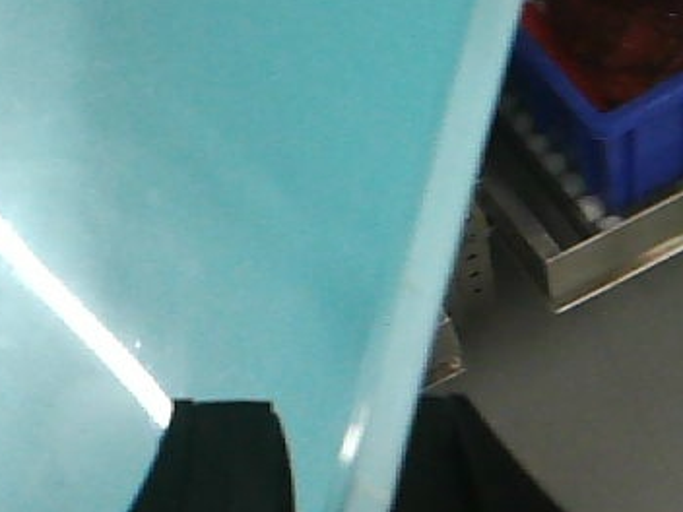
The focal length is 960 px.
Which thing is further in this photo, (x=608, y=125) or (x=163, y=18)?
(x=608, y=125)

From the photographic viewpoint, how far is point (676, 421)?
108.3 centimetres

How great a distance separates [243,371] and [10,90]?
0.243 ft

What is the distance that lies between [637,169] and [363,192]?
105.2 cm

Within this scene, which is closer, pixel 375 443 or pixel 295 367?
pixel 375 443

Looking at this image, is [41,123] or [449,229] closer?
[449,229]

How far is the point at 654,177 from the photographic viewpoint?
118.5 centimetres

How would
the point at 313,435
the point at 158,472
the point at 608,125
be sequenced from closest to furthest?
the point at 158,472 < the point at 313,435 < the point at 608,125

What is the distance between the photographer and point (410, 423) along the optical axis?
0.10m

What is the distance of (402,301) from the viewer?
11.0 cm

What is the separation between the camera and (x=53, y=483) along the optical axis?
19.6cm

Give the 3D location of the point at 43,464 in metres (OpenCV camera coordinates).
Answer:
(-0.060, 0.042, 0.196)

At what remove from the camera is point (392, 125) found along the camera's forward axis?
188 mm

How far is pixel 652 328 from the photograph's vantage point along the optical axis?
43.59 inches

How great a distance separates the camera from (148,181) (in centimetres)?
19.4

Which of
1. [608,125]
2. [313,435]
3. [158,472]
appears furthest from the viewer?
[608,125]

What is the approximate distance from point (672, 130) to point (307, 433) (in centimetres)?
104.1

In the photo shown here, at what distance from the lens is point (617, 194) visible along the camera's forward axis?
1.20 metres

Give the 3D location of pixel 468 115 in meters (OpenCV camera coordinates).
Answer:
(0.015, -0.017, 0.116)

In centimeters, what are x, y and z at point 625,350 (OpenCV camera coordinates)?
(32.3, 10.6, 111.5)

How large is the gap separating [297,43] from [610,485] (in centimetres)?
103.0

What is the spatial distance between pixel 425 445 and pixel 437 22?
0.356 feet

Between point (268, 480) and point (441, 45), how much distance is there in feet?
0.37
